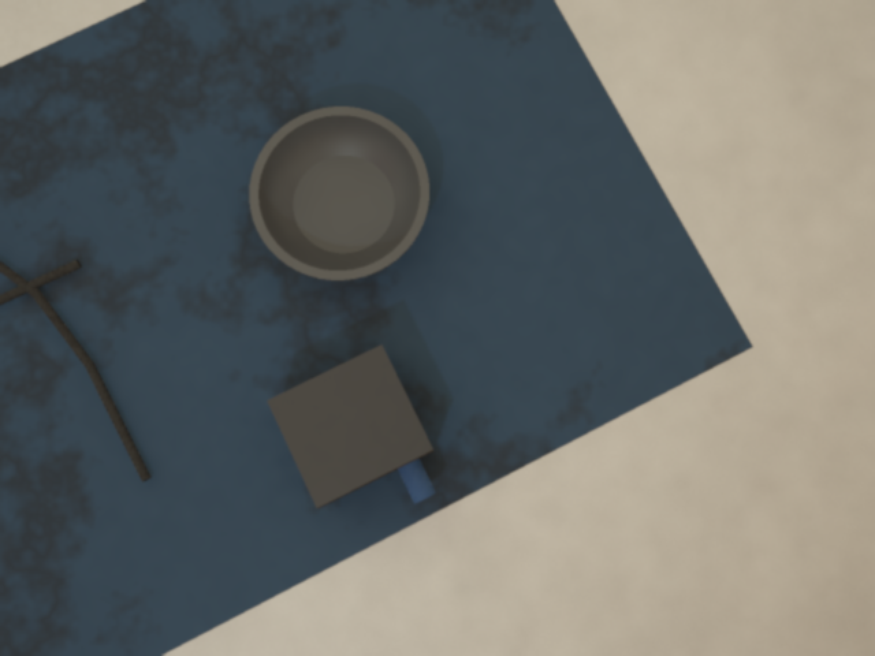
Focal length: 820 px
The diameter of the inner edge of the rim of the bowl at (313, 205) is 8.3 cm.
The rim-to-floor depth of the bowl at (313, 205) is 2.0 cm.
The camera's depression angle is 81°.
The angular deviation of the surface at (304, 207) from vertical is 90°.
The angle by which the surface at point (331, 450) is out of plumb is 90°.
